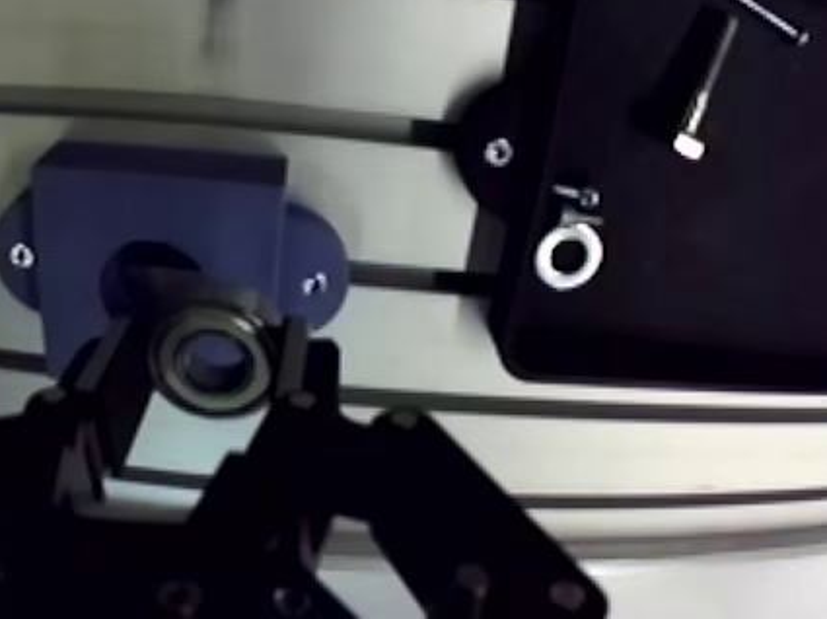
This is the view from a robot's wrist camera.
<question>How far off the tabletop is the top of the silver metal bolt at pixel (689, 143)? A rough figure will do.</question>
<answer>Its top is 2 cm up.</answer>
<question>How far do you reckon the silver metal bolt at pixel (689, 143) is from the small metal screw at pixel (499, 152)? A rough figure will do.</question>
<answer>Close to 6 cm.</answer>
